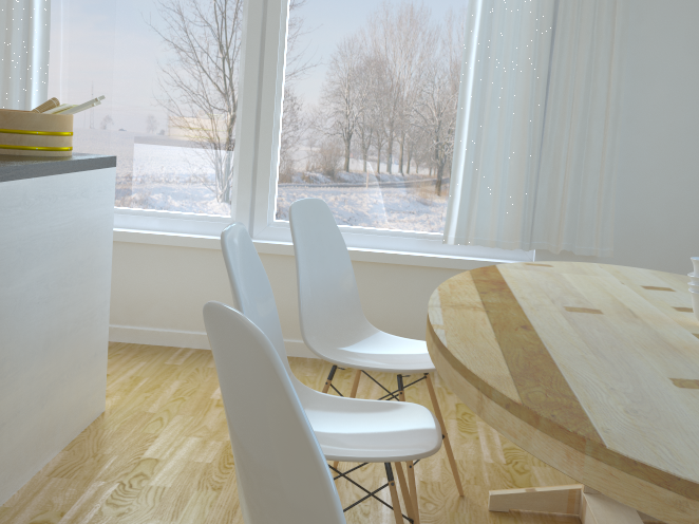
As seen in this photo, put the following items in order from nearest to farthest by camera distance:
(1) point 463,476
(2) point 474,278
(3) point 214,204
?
(2) point 474,278, (1) point 463,476, (3) point 214,204

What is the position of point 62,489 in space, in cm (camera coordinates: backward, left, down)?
(-282, 84, 67)

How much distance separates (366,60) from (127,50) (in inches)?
44.9

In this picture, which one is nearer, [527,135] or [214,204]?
[527,135]

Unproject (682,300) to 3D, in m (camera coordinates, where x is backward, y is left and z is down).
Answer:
(-2.52, -0.91, 0.11)

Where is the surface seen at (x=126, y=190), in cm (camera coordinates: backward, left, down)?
(-457, 108, -35)

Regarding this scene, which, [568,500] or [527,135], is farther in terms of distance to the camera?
[527,135]

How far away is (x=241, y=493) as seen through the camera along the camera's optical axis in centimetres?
130

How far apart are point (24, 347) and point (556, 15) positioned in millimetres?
2728

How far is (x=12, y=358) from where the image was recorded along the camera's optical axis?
105 inches

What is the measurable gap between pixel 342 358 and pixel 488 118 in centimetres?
188

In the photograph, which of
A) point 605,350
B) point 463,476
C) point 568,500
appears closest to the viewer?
point 605,350

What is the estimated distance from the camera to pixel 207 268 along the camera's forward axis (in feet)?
14.8

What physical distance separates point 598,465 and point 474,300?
3.39ft

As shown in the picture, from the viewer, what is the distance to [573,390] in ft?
5.06

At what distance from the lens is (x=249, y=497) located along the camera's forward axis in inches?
48.1

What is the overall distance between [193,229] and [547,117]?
5.77ft

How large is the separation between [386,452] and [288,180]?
271 cm

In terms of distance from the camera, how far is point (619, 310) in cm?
231

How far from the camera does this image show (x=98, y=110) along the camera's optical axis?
4526mm

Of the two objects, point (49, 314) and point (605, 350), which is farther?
point (49, 314)

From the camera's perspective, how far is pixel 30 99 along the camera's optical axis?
4.36 meters

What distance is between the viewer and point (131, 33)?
446 cm
